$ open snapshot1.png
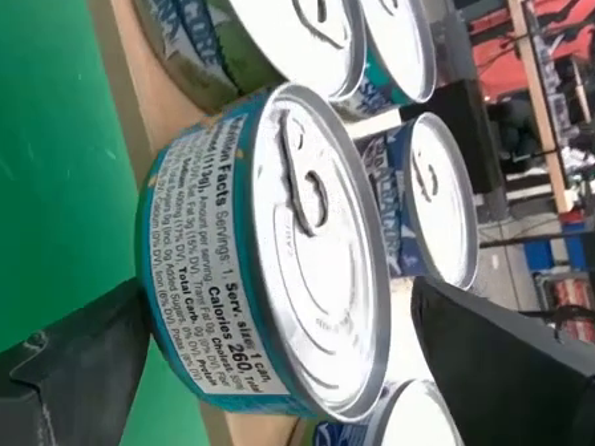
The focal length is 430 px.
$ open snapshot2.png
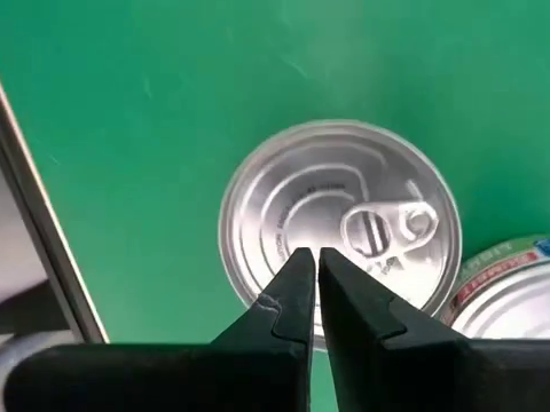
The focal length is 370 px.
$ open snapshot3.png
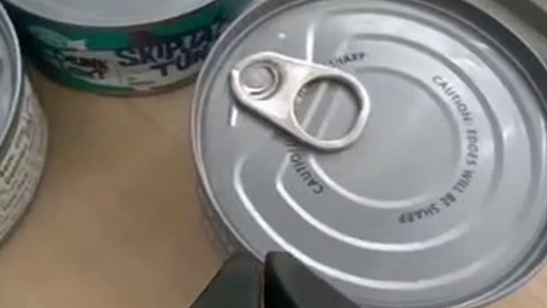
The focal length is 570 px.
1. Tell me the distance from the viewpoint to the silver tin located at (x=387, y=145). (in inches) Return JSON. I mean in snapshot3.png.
{"estimate_in": 4.8}
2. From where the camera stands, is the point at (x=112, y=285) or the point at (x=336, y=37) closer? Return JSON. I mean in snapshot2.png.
{"estimate": "point at (x=336, y=37)"}
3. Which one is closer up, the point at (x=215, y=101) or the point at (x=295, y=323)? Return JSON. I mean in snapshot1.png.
{"estimate": "point at (x=295, y=323)"}
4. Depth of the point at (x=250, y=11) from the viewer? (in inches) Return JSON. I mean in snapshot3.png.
{"estimate_in": 5.3}
